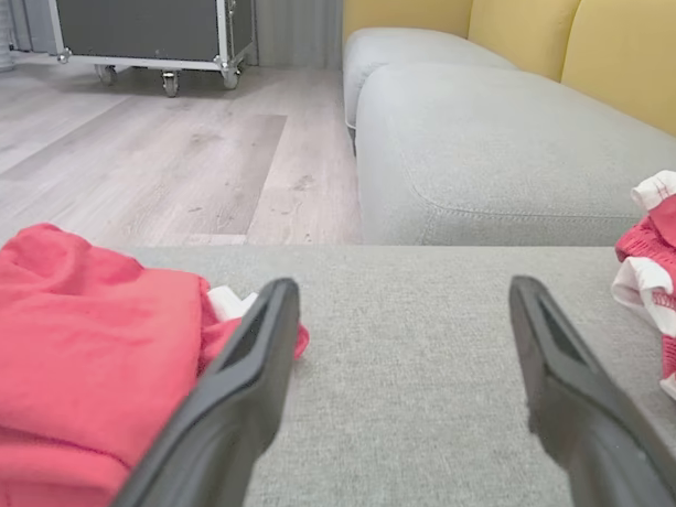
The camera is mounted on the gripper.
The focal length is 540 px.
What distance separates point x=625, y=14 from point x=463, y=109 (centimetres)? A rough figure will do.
62 cm
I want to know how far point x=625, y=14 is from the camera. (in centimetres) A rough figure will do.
121 cm
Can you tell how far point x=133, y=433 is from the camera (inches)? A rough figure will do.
7 in
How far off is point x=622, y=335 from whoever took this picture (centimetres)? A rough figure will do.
30 cm
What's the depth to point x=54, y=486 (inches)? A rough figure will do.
7 in
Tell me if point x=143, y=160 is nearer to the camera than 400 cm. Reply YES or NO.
YES
